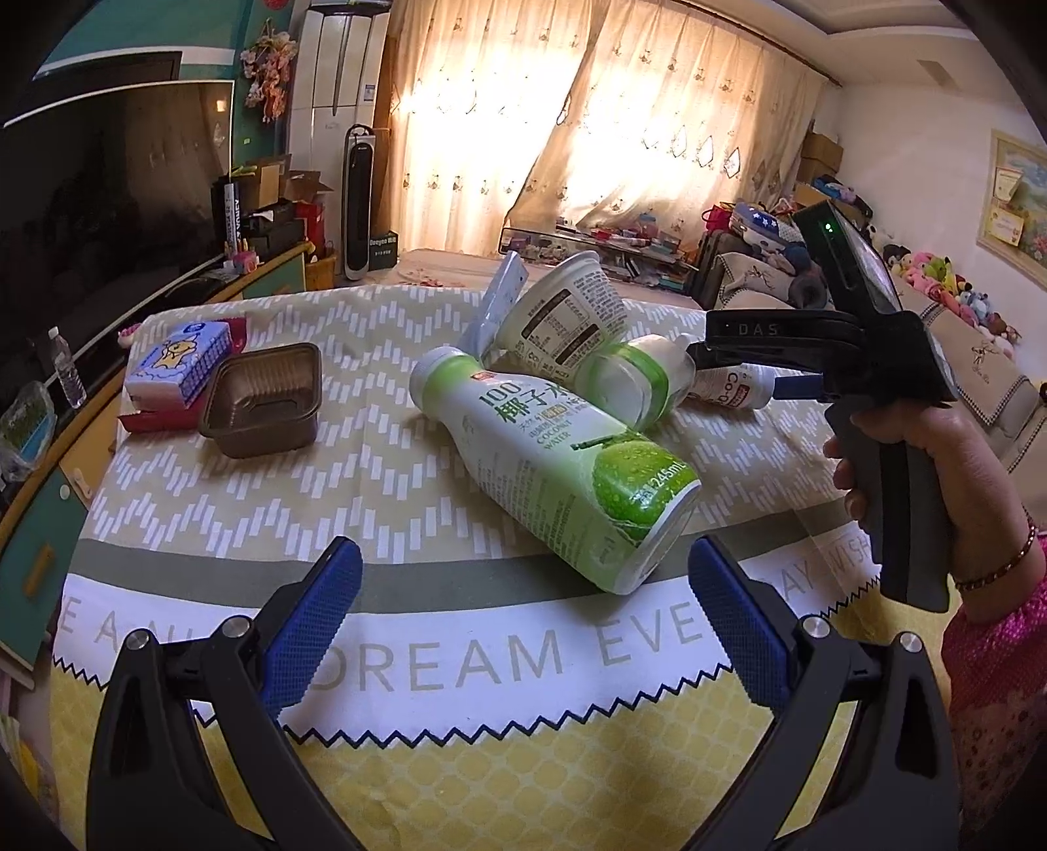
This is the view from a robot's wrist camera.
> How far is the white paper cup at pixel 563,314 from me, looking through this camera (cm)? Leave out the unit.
22.6
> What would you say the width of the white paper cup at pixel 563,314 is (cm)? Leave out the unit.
5.2
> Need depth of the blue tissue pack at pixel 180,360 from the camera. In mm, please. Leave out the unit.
179
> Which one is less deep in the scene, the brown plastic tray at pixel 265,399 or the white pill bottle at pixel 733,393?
brown plastic tray
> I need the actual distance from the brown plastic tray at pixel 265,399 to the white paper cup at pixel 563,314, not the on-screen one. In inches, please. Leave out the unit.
7.2
